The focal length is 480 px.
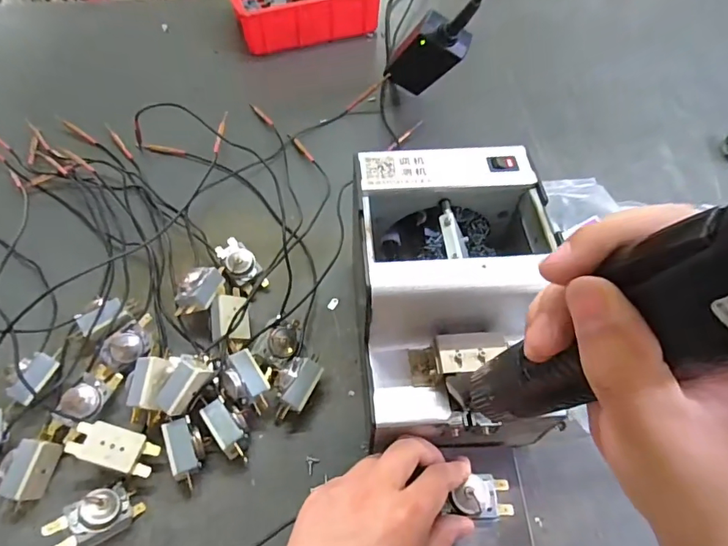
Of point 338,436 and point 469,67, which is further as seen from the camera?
point 469,67

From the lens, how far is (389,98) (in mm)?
601

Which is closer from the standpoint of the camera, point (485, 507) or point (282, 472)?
point (485, 507)

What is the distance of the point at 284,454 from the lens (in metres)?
0.368

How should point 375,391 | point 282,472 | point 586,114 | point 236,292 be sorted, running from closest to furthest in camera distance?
point 375,391 < point 282,472 < point 236,292 < point 586,114

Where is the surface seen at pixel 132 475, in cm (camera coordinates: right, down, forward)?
(-16.9, 14.7, 34.4)

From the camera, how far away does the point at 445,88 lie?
608 mm

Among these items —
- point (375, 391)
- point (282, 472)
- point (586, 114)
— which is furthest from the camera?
point (586, 114)

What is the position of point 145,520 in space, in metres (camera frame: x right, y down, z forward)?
(-0.157, 0.177, 0.340)

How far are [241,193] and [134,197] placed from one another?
11.3cm

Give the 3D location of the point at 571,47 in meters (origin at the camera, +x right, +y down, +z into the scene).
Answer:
(0.288, -0.315, 0.668)

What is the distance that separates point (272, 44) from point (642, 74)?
483 mm

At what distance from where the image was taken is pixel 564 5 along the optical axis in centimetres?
72.3

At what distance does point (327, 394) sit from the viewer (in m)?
0.402

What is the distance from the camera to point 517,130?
0.555m

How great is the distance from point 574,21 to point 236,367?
2.262 ft

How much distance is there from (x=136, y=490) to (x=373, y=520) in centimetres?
19.2

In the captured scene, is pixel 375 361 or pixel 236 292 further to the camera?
pixel 236 292

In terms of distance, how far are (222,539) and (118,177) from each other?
1.209 feet

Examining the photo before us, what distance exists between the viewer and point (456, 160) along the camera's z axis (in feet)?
1.118

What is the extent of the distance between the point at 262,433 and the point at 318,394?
0.054m

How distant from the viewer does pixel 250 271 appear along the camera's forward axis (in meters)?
0.435

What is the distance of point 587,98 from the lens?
59.8cm
